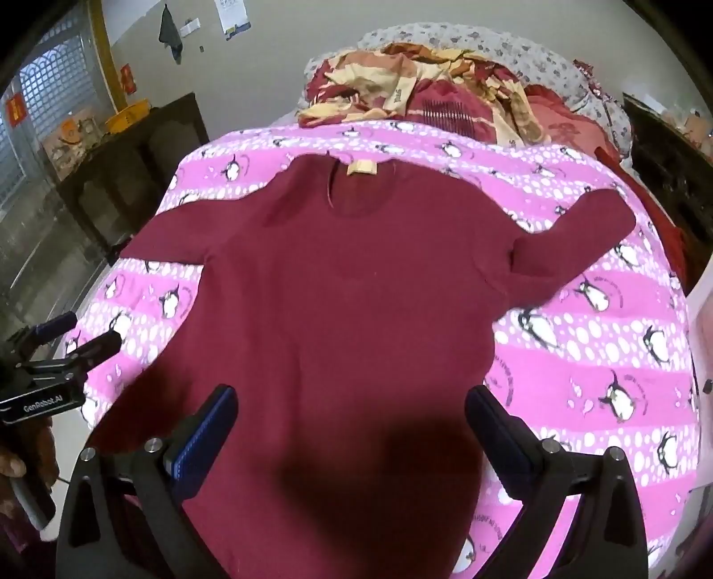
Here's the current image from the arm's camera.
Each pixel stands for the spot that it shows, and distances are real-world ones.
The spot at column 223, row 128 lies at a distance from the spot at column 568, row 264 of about 1947 mm.
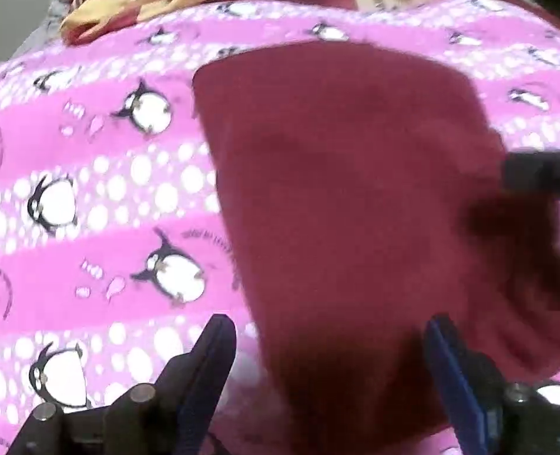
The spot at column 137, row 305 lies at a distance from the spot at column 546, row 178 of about 239 mm.
